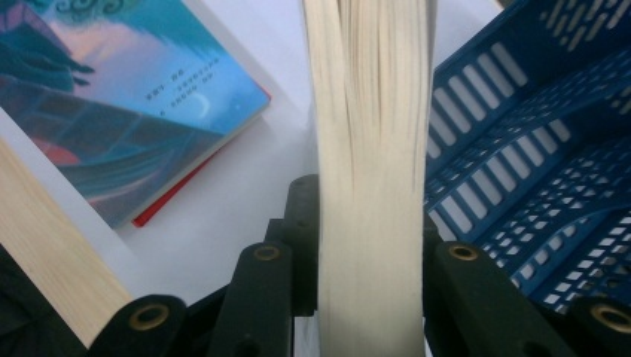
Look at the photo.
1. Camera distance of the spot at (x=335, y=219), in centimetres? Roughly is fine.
It's about 8 cm away.
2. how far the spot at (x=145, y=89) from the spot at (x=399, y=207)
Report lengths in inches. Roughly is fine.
approx 10 in
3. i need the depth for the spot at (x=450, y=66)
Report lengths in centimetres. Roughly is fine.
34 cm, roughly.
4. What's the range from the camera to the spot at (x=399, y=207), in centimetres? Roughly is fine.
Maybe 8 cm.
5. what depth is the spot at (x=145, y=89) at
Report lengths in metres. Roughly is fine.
The spot at (x=145, y=89) sits about 0.27 m away.
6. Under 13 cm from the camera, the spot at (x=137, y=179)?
No.
